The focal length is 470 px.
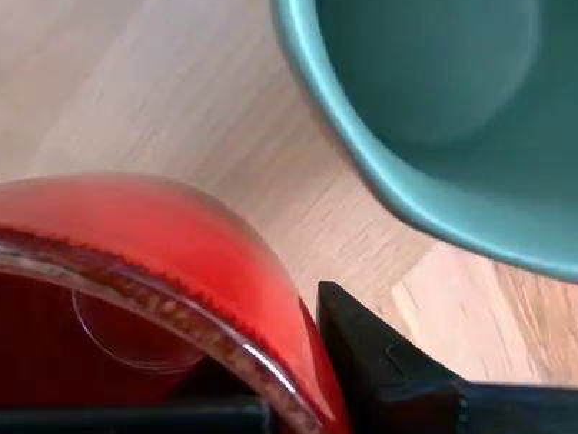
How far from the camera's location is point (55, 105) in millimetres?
144

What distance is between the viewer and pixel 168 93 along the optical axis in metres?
0.145

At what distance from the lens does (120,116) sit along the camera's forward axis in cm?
14.6

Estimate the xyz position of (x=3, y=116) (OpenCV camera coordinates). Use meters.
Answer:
(-0.093, -0.033, 0.143)

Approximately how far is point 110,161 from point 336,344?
0.104 metres

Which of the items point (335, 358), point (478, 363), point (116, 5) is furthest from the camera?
point (478, 363)

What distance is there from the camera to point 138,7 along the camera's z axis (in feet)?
0.457

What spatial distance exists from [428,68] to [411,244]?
0.186 ft

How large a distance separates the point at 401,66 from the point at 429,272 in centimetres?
9.9

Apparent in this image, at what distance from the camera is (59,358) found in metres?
0.116

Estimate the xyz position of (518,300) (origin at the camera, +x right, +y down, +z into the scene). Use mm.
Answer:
(101, 37, 214)

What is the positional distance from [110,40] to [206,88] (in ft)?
0.109

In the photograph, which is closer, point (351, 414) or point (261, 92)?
point (351, 414)

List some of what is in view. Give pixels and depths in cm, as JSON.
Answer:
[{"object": "teal mug", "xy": [471, 96], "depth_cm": 14.8}]

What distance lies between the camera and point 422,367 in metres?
0.068

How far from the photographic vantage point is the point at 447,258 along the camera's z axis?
0.683 feet

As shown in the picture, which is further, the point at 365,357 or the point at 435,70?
the point at 435,70

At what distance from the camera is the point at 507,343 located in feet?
0.715
